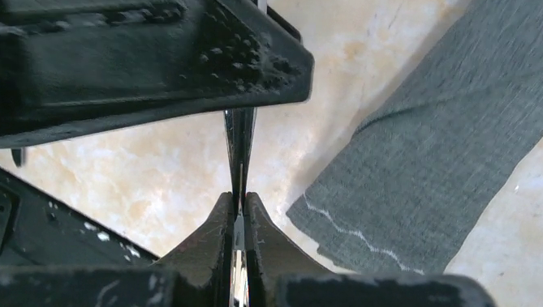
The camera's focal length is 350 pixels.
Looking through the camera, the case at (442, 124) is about 0.210 m away.
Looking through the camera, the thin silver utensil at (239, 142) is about 0.115 m away.
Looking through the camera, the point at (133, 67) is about 0.079 m away.
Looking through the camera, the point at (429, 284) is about 0.034 m away.
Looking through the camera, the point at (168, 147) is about 0.284 m away.
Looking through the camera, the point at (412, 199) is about 0.225 m away.
